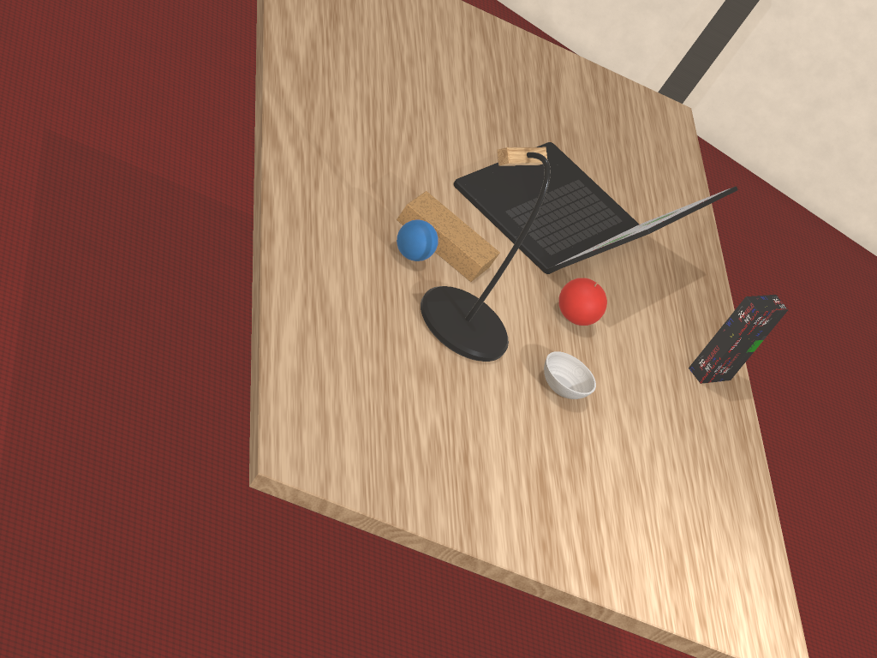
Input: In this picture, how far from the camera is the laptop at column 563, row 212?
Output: Approximately 4.53 metres.
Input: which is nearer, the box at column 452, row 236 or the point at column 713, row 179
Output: The box at column 452, row 236 is closer to the camera.
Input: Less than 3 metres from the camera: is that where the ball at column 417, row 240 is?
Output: no
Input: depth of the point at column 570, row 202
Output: 4.57 metres, roughly.
